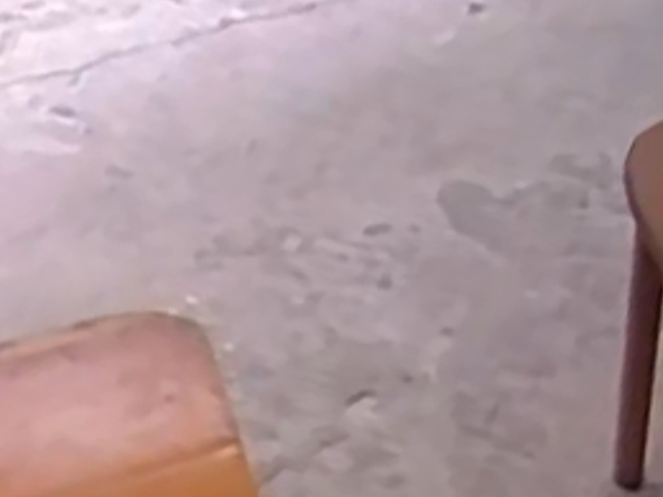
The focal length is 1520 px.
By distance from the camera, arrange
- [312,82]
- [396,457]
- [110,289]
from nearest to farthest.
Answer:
[396,457]
[110,289]
[312,82]

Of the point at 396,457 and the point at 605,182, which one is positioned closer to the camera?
the point at 396,457

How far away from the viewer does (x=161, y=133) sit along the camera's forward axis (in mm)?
1586

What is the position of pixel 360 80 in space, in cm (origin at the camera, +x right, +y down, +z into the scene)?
(3.1, -17.7, 160.0)

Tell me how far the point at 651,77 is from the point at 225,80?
452 millimetres

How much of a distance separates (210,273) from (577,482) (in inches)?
15.90

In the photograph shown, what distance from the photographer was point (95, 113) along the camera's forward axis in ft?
5.274

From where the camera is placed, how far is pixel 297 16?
1.716 m

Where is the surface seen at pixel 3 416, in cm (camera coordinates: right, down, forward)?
(-10.9, 5.6, 51.3)

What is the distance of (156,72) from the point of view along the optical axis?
5.427 ft

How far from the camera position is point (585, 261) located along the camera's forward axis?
4.808 feet

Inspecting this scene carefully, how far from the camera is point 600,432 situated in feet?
4.399

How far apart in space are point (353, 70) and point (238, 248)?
0.255m

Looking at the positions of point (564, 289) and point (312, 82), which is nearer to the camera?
point (564, 289)

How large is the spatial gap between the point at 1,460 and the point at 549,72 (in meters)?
1.191

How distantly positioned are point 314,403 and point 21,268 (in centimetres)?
33.6

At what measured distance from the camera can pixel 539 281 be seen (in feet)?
4.747

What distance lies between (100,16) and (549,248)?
59.3cm

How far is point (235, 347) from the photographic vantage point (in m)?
1.389

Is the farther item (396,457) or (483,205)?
(483,205)

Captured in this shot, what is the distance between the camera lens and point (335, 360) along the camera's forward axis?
1.381m

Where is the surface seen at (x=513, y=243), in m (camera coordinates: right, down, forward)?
(0.179, -0.005, 1.483)

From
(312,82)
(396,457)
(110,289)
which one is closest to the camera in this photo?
(396,457)
